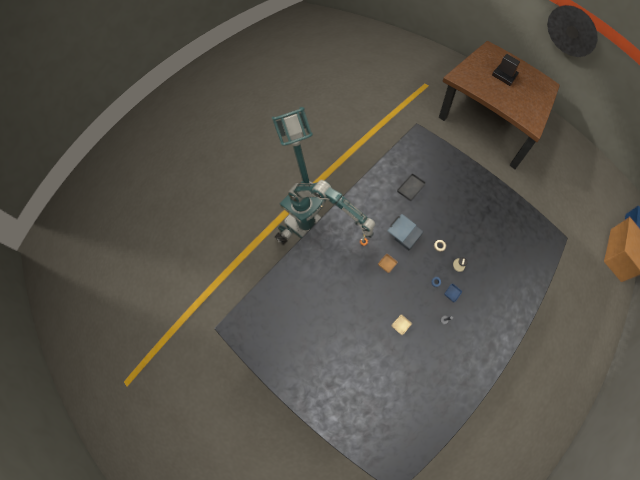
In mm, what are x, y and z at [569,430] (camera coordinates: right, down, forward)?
(2910, 2222, 1774)

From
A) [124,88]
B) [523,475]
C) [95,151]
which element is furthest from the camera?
[124,88]

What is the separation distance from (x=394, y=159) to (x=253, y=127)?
92.31 inches

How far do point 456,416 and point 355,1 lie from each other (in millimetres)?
7196

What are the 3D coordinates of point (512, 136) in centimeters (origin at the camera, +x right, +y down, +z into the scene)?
(283.8, -152.6, 326.1)

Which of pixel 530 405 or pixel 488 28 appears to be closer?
pixel 530 405

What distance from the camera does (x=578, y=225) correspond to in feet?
8.731

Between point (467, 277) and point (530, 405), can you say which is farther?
point (530, 405)

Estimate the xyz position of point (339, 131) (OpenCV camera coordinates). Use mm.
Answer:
(258, -1434, 3512)

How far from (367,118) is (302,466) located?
4223mm

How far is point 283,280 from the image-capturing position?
1.972m

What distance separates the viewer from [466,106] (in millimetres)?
3527

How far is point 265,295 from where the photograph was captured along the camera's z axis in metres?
1.944

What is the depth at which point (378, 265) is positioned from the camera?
194.0 cm

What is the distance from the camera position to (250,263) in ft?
9.707

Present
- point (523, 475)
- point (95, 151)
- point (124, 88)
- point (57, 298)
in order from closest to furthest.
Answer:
1. point (523, 475)
2. point (57, 298)
3. point (95, 151)
4. point (124, 88)

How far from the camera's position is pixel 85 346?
2753 mm

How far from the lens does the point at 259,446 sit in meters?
2.229

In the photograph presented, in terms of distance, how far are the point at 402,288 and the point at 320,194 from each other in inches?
33.55

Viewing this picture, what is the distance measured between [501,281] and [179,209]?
11.889 feet

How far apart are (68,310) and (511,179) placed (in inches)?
260.78

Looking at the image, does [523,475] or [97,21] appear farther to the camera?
[97,21]

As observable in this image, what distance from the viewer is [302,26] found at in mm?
4841
